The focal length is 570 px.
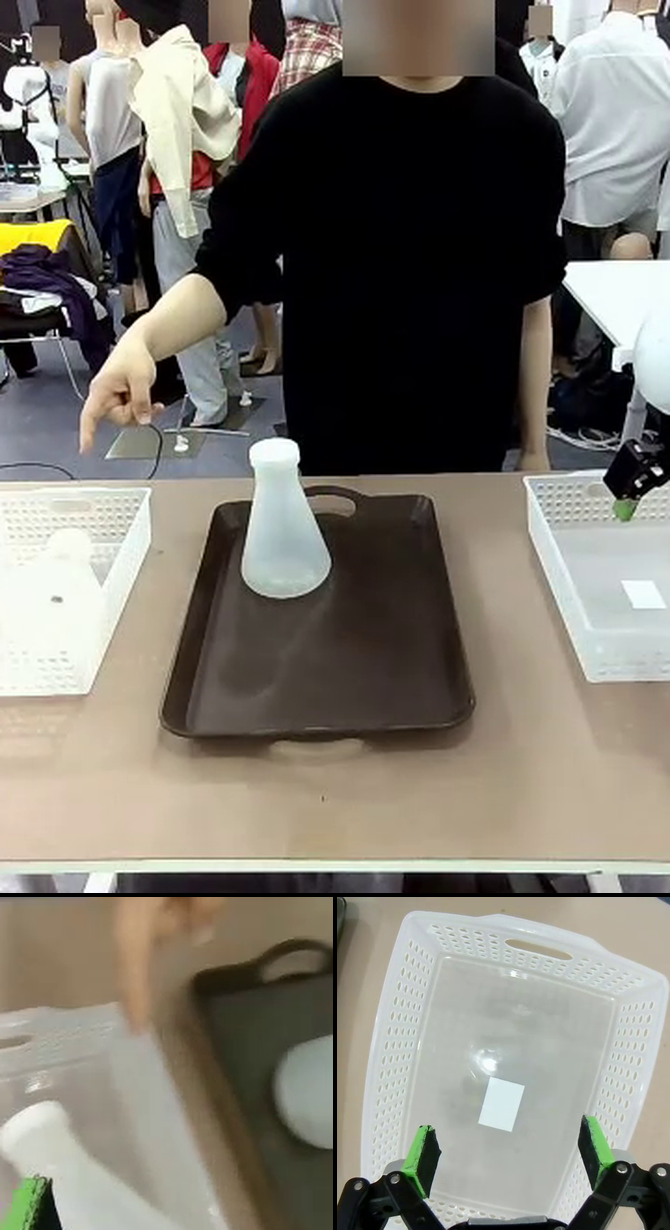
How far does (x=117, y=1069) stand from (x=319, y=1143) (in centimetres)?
19.2

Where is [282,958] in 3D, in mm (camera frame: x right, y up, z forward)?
(120, 108, 572)

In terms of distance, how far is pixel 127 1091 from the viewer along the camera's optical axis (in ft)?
1.420

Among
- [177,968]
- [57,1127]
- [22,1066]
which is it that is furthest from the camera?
[177,968]

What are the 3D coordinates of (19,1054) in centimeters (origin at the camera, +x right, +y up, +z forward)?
(-10.6, 0.6, 39.9)

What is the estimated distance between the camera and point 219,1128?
476 millimetres

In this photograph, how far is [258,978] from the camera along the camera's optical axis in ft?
1.778

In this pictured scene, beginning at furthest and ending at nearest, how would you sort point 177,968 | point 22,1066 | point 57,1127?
1. point 177,968
2. point 22,1066
3. point 57,1127

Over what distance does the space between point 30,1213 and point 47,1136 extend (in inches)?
10.12

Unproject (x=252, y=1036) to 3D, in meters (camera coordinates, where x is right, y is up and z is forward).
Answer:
(0.080, 0.024, 0.523)

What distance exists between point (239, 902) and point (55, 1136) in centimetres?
34.8

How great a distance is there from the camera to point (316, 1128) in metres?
0.475

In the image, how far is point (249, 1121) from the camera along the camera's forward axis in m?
0.482

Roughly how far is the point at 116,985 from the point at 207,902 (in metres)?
0.178

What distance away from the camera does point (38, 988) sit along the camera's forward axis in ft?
1.537

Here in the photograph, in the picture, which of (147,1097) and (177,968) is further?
(177,968)

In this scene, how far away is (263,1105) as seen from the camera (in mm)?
498

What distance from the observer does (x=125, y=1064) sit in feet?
1.399

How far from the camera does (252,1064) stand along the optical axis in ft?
1.673

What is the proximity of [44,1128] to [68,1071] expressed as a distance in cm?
8.6

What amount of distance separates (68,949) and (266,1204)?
0.921 feet
